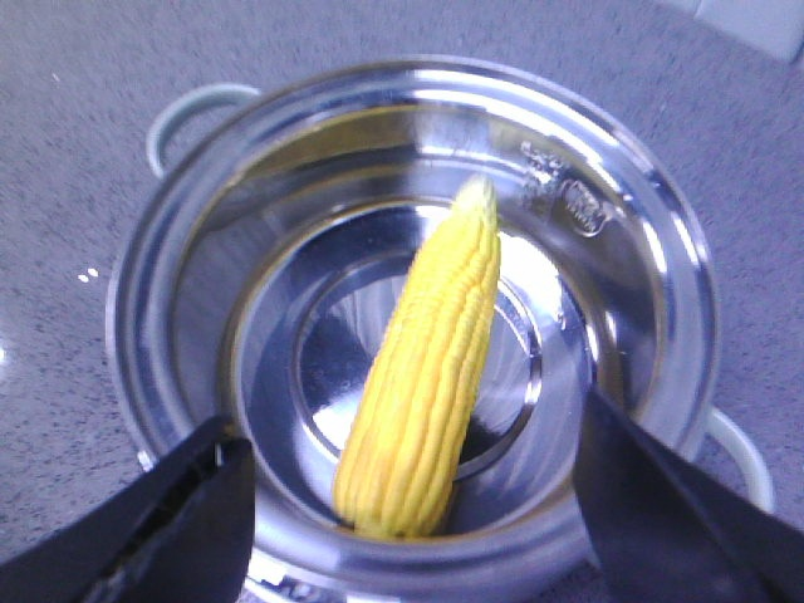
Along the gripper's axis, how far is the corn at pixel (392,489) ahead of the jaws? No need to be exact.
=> Still 0.10 m.
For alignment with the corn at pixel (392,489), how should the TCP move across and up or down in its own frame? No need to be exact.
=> Shift 0.01 m left and 0.09 m down.
